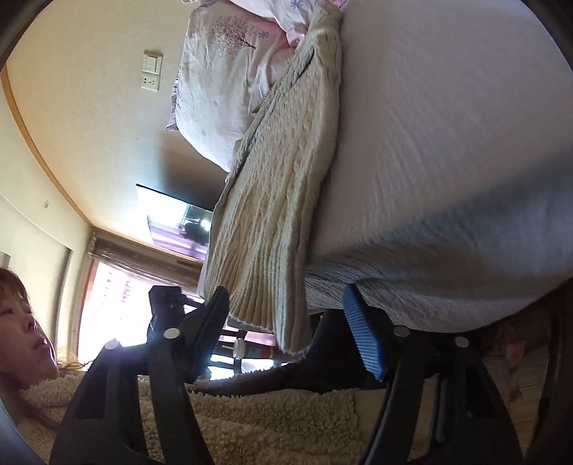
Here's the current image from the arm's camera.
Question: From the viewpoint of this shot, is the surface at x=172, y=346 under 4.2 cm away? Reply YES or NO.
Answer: NO

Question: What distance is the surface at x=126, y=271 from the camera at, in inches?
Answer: That's 125.8 in.

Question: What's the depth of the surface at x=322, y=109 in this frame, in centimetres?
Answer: It's about 10.6 cm away.

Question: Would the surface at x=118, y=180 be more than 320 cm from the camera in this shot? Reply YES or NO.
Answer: NO

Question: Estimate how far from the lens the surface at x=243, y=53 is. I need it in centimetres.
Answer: About 37.7 cm.

